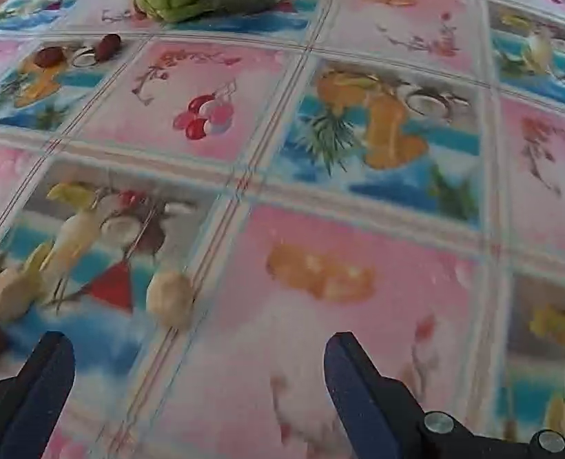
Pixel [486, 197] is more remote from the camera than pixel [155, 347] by 0.043 m.
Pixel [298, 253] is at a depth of 0.210 m.
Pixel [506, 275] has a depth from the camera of 0.199 m.
